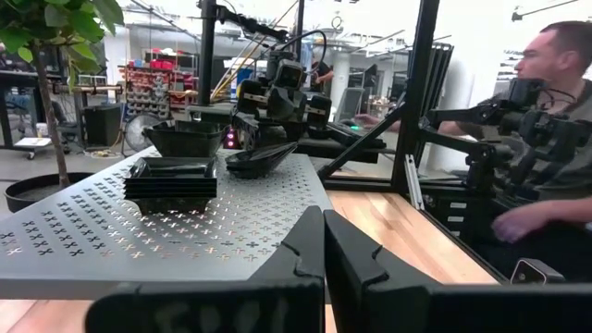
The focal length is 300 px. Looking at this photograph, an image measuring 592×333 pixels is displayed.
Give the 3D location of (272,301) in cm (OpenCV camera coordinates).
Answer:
(-0.3, 1.6, 3.6)

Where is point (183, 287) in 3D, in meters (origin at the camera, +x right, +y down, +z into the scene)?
(-0.014, 0.014, 0.036)

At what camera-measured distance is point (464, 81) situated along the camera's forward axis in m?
2.814

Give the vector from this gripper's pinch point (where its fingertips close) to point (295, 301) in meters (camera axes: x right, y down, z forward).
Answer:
(-0.010, -0.003, -0.074)

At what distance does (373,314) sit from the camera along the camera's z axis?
0.057 metres

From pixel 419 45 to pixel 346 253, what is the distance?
678mm

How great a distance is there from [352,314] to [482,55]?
3.320 m

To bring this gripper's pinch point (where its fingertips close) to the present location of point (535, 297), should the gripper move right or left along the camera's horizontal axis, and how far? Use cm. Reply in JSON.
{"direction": "right", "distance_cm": 1.9}

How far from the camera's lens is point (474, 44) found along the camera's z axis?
2.709 m

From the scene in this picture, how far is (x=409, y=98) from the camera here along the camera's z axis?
0.664 metres

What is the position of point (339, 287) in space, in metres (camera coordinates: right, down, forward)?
(0.011, 0.031, 0.079)

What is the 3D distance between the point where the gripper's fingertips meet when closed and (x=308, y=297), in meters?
0.074

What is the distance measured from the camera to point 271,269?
0.064 m

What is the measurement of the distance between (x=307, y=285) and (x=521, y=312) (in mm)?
27

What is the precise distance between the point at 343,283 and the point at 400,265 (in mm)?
17

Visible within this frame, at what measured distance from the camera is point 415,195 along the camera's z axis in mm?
603

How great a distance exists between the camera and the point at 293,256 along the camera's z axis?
6.9cm

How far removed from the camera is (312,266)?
0.065 metres

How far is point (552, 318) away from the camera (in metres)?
0.037
